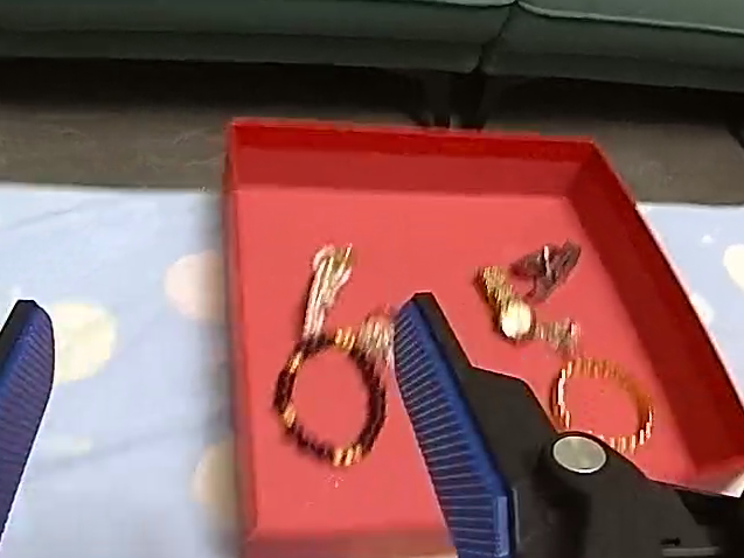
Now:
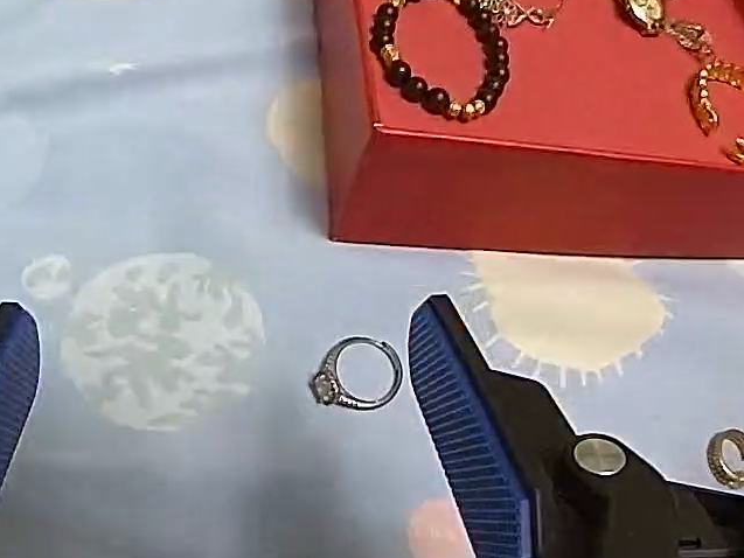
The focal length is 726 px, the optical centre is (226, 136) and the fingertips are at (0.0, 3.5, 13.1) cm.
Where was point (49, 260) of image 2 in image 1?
out of view
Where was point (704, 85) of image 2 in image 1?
[561, 389]
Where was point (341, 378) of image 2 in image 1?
out of view
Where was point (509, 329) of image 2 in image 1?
out of view
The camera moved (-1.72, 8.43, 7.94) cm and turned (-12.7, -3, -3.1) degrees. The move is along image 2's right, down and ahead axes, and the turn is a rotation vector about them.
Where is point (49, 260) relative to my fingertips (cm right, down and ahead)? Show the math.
Match in image 1: out of view, so can't triangulate
Depth ≈ 19.0 cm
Right of the camera ≈ -4.8 cm
Down from the camera ≈ 3.4 cm
Offset = (right, down, depth) − fingertips = (-4.8, 3.4, 19.0) − (0.0, 3.5, 13.1) = (-4.8, -0.1, 5.9) cm
Between the fingers? no
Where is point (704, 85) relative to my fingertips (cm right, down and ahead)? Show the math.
Match in image 1: (561, 389)
Lens distortion: too large to triangulate
Depth ≈ 25.1 cm
Right of the camera ≈ 19.7 cm
Down from the camera ≈ -2.1 cm
Offset = (right, down, depth) − fingertips = (19.7, -2.1, 25.1) − (0.0, 3.5, 13.1) = (19.7, -5.6, 12.0) cm
Between the fingers? no
